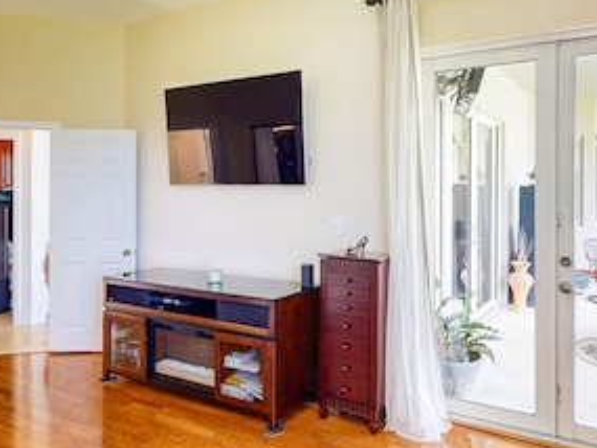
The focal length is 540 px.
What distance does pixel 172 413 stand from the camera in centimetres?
372

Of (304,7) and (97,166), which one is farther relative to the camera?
(97,166)

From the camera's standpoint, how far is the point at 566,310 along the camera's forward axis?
288 centimetres

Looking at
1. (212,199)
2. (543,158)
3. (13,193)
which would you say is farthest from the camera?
(13,193)

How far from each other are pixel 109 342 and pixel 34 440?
1013 mm

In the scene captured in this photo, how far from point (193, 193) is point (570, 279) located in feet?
9.75

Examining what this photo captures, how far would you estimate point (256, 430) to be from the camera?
3.38 metres

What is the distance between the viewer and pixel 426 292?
3.16 m

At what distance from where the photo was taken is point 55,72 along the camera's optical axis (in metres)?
5.07

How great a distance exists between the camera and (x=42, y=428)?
140 inches

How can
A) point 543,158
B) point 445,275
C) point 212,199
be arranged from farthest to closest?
point 212,199 → point 445,275 → point 543,158

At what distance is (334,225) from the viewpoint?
368cm

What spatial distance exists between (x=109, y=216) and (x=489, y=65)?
11.3ft

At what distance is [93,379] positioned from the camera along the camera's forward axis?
4.40m

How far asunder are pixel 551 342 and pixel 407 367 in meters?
0.84

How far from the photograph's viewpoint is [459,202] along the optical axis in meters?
3.34

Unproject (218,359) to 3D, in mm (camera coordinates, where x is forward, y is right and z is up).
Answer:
(3643, -486, -864)

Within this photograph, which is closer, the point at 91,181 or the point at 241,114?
the point at 241,114

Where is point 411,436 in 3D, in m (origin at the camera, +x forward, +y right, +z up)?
(3.13, 0.68, -1.23)

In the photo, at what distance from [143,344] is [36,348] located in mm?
1769

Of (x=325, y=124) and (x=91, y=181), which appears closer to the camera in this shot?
(x=325, y=124)

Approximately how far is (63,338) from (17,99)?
2.13 metres

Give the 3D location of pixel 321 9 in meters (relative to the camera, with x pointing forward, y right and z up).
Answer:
(3.61, 0.17, 1.48)
